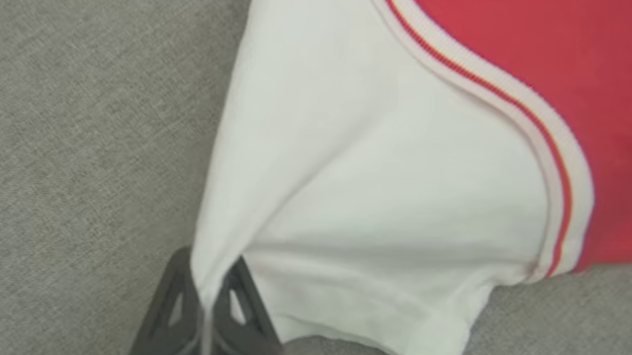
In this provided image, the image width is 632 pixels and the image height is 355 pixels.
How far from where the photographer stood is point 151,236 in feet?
0.535

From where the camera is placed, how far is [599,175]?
17.1cm

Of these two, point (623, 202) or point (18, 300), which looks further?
point (623, 202)

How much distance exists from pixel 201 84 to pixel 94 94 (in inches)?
1.58

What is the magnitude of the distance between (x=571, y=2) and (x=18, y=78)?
7.64 inches

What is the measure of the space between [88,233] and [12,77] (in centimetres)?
6.8

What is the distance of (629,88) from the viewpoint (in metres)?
0.185

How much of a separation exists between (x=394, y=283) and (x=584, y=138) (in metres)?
0.070

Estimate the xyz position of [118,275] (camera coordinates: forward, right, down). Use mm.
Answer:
(157, -66, 33)

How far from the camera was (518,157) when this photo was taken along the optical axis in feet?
0.523

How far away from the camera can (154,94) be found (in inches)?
6.98

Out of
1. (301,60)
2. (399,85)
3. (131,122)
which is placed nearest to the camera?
(301,60)

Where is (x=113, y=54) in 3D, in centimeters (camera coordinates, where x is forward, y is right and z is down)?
(17.9, -7.5, -4.8)

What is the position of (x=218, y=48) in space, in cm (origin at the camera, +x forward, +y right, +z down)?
(18.8, -3.6, -4.9)

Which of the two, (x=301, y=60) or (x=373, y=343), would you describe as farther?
(x=373, y=343)

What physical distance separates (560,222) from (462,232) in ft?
0.112

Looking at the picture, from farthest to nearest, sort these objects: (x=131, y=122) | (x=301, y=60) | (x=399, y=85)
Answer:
(x=131, y=122) > (x=399, y=85) > (x=301, y=60)

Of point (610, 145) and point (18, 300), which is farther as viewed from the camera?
point (610, 145)

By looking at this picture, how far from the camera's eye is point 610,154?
6.82 inches

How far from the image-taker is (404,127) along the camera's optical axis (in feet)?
0.487

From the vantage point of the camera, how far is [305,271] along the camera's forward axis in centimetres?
14.3

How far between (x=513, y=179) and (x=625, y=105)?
0.052 m

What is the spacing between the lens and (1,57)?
0.170 m
